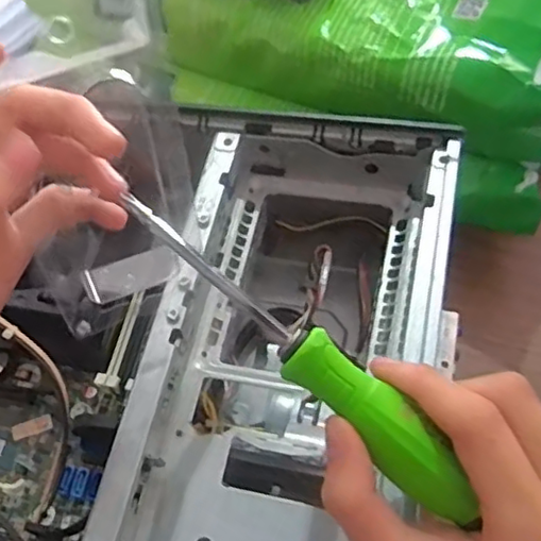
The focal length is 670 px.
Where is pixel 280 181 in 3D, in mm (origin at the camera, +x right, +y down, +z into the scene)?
(5, -52, 420)

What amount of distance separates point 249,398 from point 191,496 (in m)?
0.112

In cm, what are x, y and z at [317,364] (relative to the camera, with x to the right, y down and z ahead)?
(1.7, 3.4, 24.1)

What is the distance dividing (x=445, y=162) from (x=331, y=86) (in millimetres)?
98

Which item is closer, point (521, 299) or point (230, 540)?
point (230, 540)

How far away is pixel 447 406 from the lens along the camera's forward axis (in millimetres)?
229

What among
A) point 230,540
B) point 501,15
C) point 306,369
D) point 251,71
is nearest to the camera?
point 306,369

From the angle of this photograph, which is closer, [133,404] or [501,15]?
[133,404]

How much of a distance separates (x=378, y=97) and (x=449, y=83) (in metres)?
0.042

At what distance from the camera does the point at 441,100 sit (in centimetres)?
40.8

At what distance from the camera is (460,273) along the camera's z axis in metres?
0.473

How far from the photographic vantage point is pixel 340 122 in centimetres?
39.6

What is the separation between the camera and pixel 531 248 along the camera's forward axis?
47.6 centimetres

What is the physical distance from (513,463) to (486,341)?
225mm

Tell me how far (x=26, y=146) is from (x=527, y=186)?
0.300 m

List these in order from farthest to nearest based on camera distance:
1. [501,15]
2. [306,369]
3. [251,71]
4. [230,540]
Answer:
[251,71]
[501,15]
[230,540]
[306,369]

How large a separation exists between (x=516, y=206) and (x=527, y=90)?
0.223ft

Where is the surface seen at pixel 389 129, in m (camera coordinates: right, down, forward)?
(0.065, -0.076, 0.393)

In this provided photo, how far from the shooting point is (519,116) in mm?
396

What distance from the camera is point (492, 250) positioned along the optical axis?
48.2cm

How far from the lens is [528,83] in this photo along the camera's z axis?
0.386 metres

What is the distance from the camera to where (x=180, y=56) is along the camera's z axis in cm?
47.1

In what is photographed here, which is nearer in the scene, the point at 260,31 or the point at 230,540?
the point at 230,540
